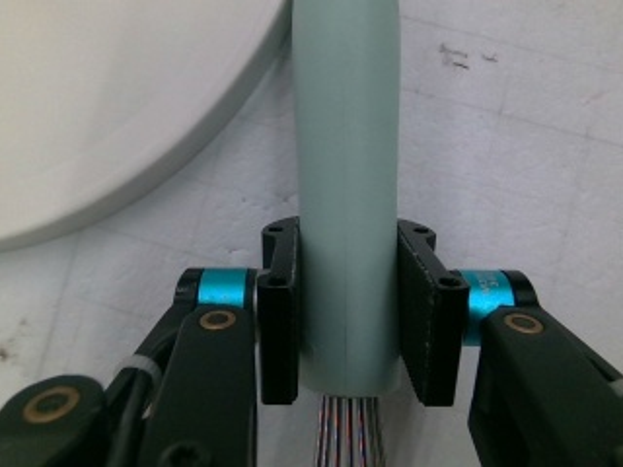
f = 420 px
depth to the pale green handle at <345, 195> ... 78 millimetres
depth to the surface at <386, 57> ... 79 millimetres
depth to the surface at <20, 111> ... 106 millimetres
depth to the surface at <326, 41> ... 80 millimetres
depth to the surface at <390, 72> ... 80 millimetres
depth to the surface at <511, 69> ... 116 millimetres
